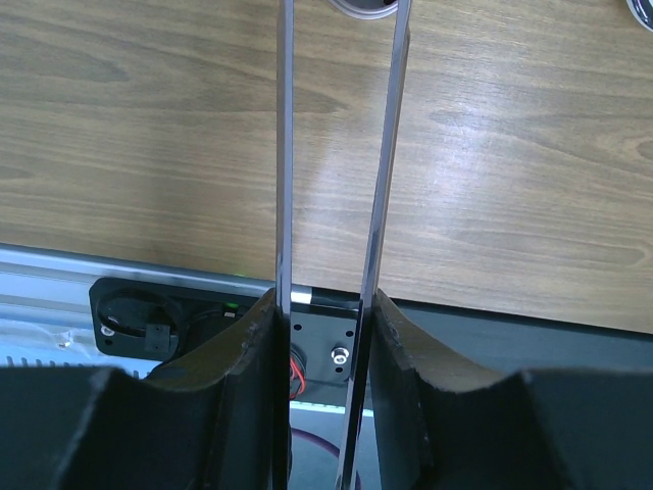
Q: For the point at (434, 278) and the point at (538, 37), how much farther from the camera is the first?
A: Close to 3.2 inches.
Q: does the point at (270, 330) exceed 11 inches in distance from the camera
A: No.
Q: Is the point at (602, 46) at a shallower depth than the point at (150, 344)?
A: Yes.
